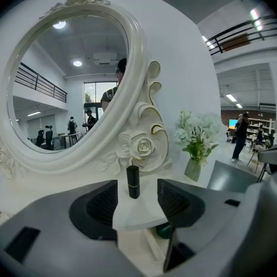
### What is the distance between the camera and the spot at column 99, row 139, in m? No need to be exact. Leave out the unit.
0.16

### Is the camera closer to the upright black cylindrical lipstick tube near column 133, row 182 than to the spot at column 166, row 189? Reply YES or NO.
NO

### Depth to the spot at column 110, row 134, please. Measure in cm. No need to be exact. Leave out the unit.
17

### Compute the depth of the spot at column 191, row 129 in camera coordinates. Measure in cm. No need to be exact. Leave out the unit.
17

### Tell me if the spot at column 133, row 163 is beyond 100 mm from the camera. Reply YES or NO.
YES

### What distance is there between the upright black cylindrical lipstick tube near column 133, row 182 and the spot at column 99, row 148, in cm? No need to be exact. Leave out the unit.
10

